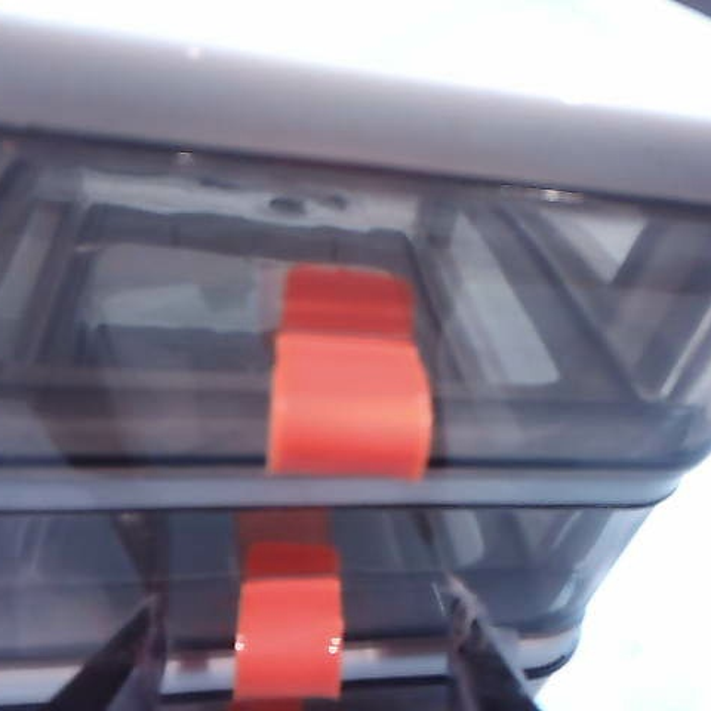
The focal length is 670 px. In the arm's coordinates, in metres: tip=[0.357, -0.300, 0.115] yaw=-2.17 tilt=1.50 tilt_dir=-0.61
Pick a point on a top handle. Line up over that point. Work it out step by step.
Top handle: pixel (348, 402)
Going straight down, the gripper lands at: (292, 686)
Gap right in the picture ≈ 0.001 m
Gap up in the picture ≈ 0.016 m
Picture right, in the arm's axes = (cos(yaw), sin(yaw)) = (cos(-2.17), sin(-2.17)) = (-0.564, -0.826)
Picture up, in the arm's axes = (-sin(yaw), cos(yaw)) = (0.826, -0.564)
Move = gap right × picture right + gap up × picture up = 0.001 × (-0.564, -0.826) + 0.016 × (0.826, -0.564) = (0.013, -0.010) m
Target = tip + move = (0.357, -0.300) + (0.013, -0.010) = (0.370, -0.310) m
Distance to move = √(0.013² + (-0.010)²) = 0.016 m
Lined up already (within 0.02 m)? 0.016 < 0.02, so yes
